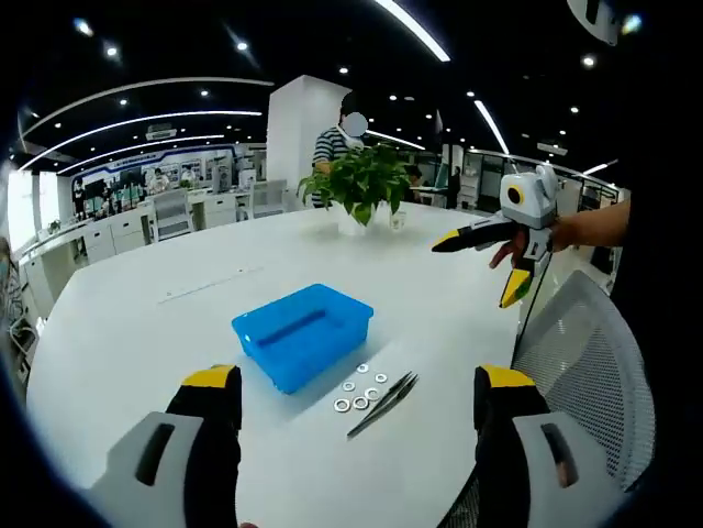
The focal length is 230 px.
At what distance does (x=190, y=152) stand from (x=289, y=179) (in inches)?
148.75

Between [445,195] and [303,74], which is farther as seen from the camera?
[303,74]

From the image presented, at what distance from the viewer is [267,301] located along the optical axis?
418mm

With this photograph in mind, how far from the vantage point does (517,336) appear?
1.095 ft

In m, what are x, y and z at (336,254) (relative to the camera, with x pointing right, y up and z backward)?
(-0.056, 0.029, -0.675)

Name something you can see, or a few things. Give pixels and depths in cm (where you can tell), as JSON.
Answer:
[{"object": "container", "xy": [302, 331], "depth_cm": 34.3}, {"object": "grey mesh chair", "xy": [582, 364]}]

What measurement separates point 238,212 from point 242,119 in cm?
343.1

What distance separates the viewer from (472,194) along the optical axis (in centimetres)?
548.0

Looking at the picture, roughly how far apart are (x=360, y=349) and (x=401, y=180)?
60.4 centimetres

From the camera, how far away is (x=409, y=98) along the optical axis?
11.589 feet

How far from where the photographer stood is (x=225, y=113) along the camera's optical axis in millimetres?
3617

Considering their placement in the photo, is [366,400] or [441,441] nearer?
[441,441]

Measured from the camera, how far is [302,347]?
31.2cm

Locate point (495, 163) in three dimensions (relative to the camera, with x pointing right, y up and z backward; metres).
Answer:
(3.715, 2.687, -4.919)

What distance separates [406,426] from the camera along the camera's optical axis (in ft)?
0.66

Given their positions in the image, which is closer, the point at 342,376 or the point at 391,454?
the point at 391,454

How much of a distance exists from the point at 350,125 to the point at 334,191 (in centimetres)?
106.5

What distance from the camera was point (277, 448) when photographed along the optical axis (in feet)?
0.55
